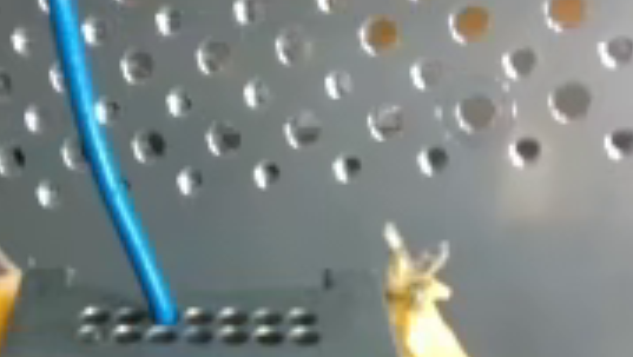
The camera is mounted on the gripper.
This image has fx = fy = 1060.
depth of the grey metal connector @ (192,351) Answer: That's 10.6 centimetres.
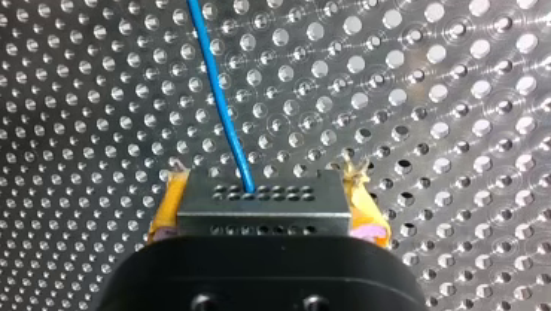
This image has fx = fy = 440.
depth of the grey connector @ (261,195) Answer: That's 11.2 centimetres.
